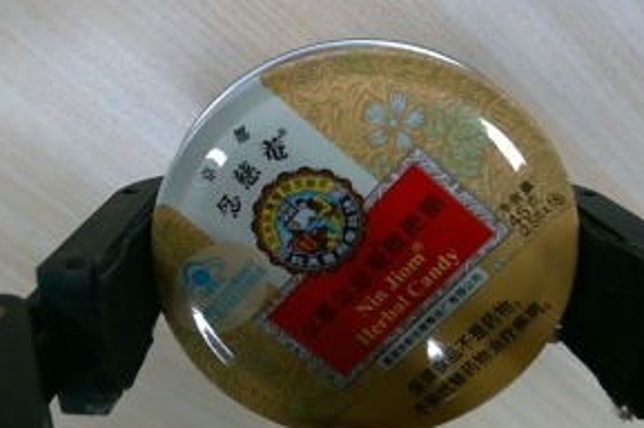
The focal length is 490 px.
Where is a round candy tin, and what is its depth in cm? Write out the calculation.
Location: (364, 215)
Opposite edges: (182, 150), (548, 333)
Size in pixels = √((548 − 182)² + (333 − 150)²) = 409 px
Real size ≈ 6.0 cm
Distance = focal length × real size / size in pixels = 490 × 6.0 / 409 = 7.2 cm
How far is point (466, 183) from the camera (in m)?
0.066
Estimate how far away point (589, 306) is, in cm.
7.3
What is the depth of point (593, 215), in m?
0.075
